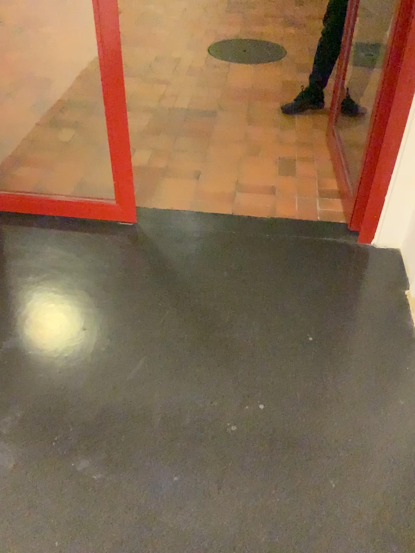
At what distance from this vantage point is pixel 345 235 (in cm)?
239

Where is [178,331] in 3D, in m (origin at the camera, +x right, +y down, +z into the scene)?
(-0.11, 0.20, 1.91)

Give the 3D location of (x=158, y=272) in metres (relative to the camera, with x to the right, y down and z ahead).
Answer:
(-0.20, -0.02, 2.17)

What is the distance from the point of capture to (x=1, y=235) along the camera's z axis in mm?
2364

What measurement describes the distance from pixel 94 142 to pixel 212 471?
2.20 meters

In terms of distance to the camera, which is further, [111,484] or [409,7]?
[409,7]

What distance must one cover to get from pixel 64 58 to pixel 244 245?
9.57ft

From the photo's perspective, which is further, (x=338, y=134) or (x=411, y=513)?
(x=338, y=134)

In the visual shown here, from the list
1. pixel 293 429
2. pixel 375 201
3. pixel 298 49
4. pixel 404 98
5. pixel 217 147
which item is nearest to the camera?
pixel 293 429

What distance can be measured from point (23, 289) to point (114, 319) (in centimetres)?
42

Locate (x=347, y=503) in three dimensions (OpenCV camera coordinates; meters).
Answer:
(0.38, 0.62, 1.41)

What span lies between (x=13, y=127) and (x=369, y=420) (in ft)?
8.25

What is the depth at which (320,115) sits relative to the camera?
3.45 meters

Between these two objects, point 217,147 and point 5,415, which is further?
point 217,147

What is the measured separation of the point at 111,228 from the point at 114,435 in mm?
1116

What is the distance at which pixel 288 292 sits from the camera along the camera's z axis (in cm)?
209

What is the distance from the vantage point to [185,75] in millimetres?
4039

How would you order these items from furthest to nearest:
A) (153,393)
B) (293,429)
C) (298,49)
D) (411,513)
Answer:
(298,49) > (153,393) > (293,429) > (411,513)

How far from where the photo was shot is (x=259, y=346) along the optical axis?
1862mm

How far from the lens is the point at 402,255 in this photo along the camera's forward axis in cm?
224

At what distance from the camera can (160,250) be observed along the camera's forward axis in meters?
2.29

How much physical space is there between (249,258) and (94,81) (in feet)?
8.01

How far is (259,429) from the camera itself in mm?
1594
